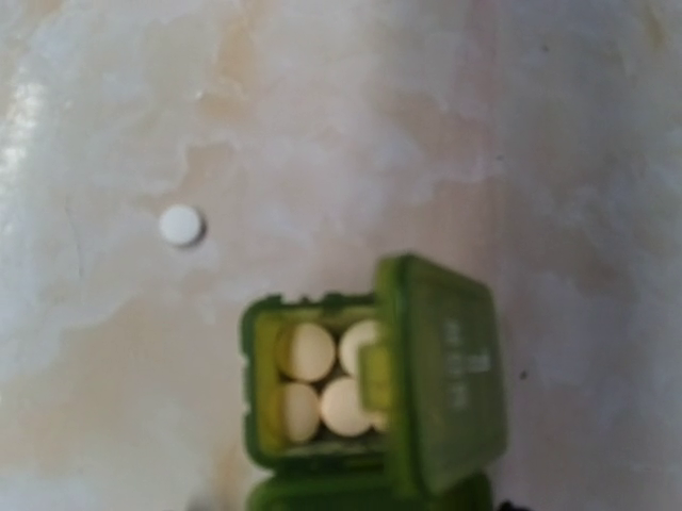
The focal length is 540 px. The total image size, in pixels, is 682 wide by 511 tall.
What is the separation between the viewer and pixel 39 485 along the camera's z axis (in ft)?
0.305

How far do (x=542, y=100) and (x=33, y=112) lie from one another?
0.126m

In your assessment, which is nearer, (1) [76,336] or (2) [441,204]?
(1) [76,336]

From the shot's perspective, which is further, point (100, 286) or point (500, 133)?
point (500, 133)

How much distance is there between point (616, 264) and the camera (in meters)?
0.129

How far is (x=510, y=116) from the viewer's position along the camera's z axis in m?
0.133

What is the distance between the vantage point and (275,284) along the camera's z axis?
0.112 m

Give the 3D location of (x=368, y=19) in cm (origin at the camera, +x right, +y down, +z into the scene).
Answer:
(0.8, -6.0, 13.2)

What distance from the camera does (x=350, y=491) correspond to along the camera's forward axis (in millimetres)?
81

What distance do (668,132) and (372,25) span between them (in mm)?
93

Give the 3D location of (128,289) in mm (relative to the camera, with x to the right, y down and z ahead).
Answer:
(-42, 7, 106)

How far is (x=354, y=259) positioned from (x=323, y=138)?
0.094 feet

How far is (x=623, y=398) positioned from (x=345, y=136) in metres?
0.092

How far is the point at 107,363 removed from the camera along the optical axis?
0.101 m

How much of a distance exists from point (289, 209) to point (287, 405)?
4.2 cm

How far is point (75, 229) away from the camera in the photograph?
0.106m

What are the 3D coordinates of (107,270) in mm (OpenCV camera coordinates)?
(-46, 3, 106)

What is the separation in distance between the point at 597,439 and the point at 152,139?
122 millimetres

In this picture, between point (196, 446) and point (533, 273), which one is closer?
point (196, 446)

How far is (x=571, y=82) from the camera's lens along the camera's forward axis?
0.462ft

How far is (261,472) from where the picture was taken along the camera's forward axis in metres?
0.102
